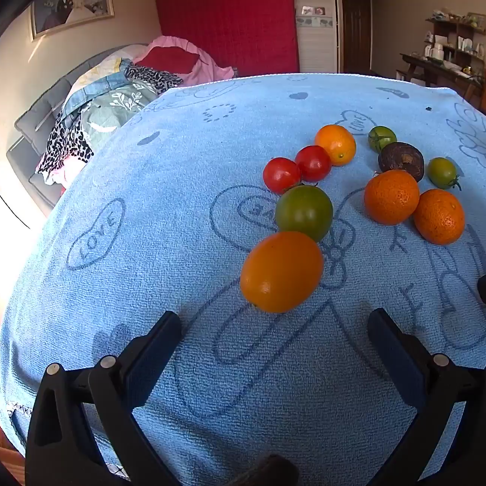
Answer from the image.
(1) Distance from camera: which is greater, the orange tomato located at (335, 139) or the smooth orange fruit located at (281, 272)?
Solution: Between the orange tomato located at (335, 139) and the smooth orange fruit located at (281, 272), the one lying at greater depth is the orange tomato.
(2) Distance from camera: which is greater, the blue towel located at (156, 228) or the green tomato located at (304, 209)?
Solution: Between the blue towel located at (156, 228) and the green tomato located at (304, 209), the one lying at greater depth is the blue towel.
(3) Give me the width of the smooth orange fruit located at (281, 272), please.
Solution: To grasp the smooth orange fruit located at (281, 272), the gripper must open about 34 millimeters.
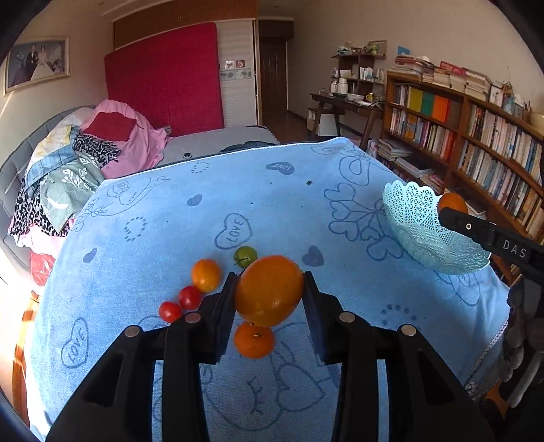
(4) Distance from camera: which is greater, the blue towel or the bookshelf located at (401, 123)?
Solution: Between the blue towel and the bookshelf located at (401, 123), the one lying at greater depth is the bookshelf.
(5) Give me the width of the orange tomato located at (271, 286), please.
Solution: To grasp the orange tomato located at (271, 286), the gripper must open about 34 millimeters.
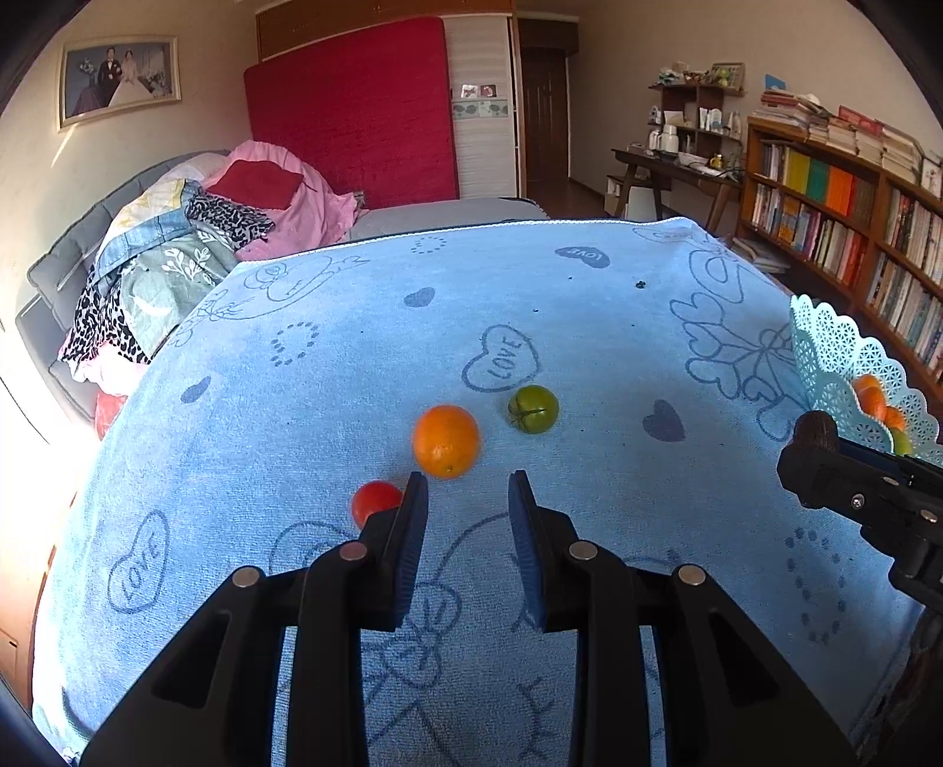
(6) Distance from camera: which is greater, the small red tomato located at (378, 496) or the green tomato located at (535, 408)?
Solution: Between the small red tomato located at (378, 496) and the green tomato located at (535, 408), the one lying at greater depth is the green tomato.
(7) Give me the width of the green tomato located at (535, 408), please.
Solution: To grasp the green tomato located at (535, 408), the gripper must open about 28 millimeters.
